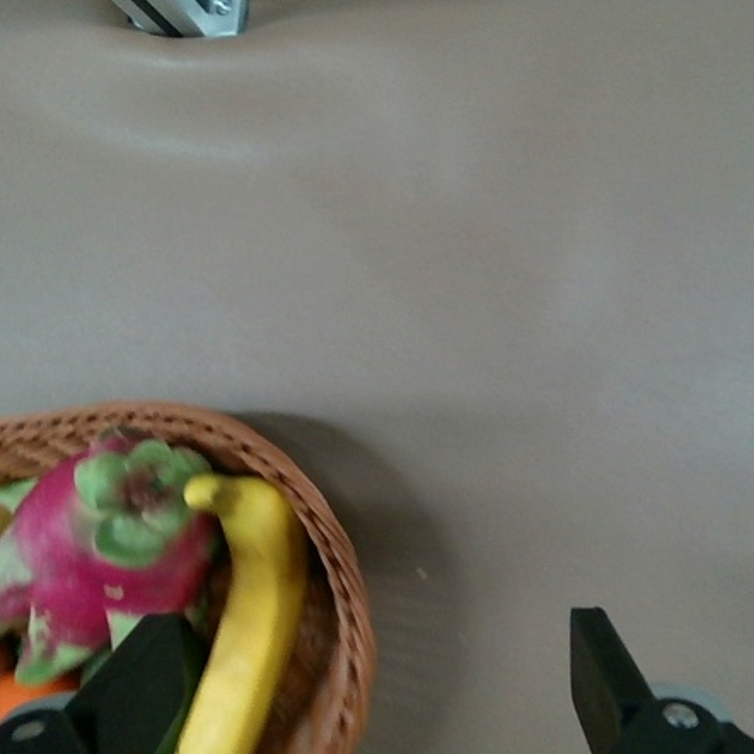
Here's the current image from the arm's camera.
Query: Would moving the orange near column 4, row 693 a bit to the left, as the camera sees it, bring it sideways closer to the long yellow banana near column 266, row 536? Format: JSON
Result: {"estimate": "no"}
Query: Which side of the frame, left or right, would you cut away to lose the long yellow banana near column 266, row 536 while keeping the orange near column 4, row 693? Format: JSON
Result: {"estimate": "right"}
